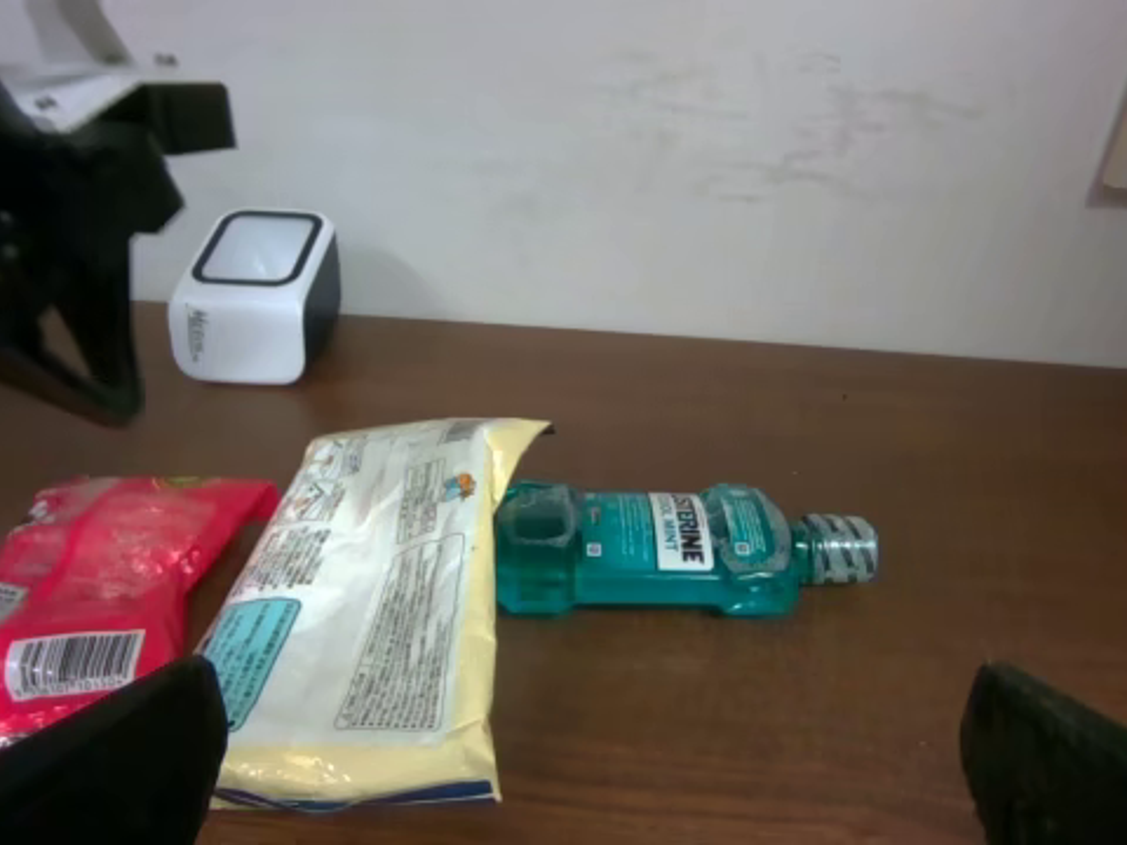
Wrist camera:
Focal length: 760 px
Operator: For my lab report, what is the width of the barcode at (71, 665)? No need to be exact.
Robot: 2 centimetres
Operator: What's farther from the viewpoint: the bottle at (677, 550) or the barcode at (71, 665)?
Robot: The bottle
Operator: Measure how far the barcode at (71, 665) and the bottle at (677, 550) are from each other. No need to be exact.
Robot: 23 centimetres
